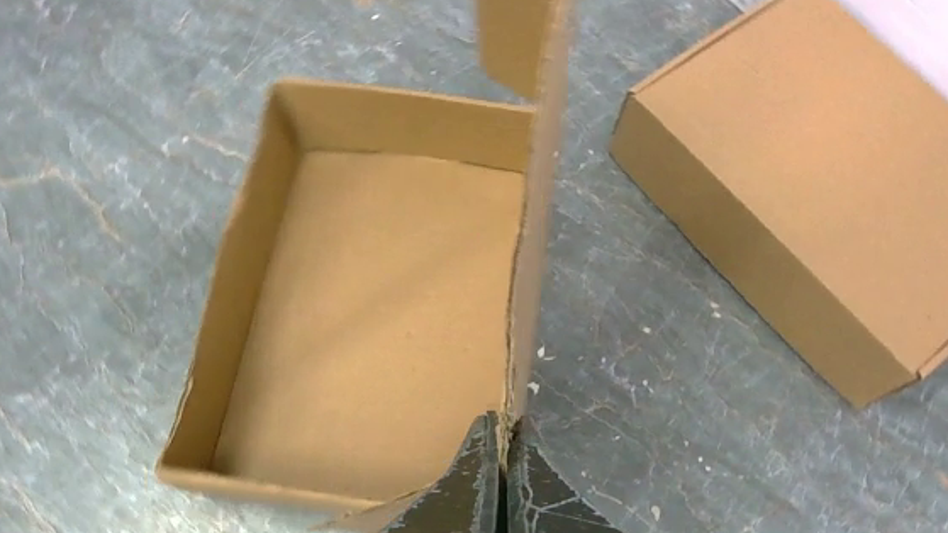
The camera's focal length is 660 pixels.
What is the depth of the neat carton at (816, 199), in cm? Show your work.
Actual span ≈ 19.6 cm
Endpoints: (733, 283), (929, 87)
Apparent span = √((929 − 733)² + (283 − 87)²) = 277 px
Distance = focal length × actual span / apparent span = 660 × 19.6 / 277 = 46.7 cm
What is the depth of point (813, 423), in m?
0.442
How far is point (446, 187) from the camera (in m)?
0.461
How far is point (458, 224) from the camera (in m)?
0.454
